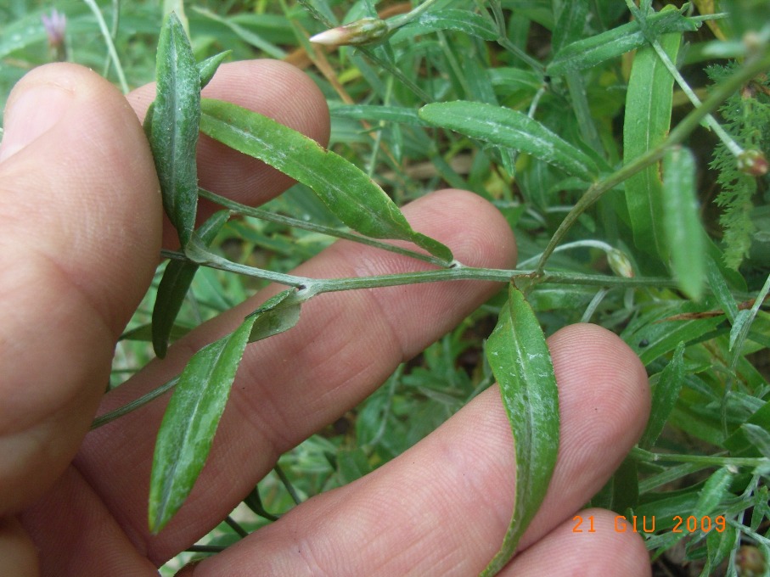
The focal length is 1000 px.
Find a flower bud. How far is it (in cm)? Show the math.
Position in the image: (354, 33)
Edges: (310, 41), (390, 28)
Size in the image = √((390 − 310)² + (41 − 28)²) = 81 px
Physical size ≈ 1.3 cm
Distance from the camera = focal length × physical size ÷ size in the image = 1000 × 1.3 ÷ 81 = 16.0 cm
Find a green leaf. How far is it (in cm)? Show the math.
Position in the image: (314, 173)
Edges: (202, 102), (452, 258)
Size in the image = √((452 − 202)² + (258 − 102)²) = 295 px
Physical size ≈ 4.8 cm
Distance from the camera = focal length × physical size ÷ size in the image = 1000 × 4.8 ÷ 295 = 16.3 cm
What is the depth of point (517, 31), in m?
0.214
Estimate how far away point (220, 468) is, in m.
0.189
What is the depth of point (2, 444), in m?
0.144
